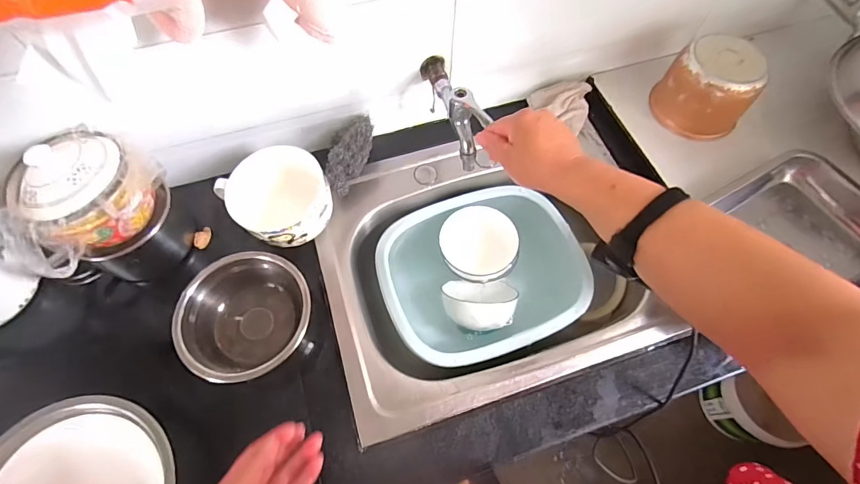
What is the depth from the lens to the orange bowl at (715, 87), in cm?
65.4
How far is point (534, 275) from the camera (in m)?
0.592
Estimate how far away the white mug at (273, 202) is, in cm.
56.6
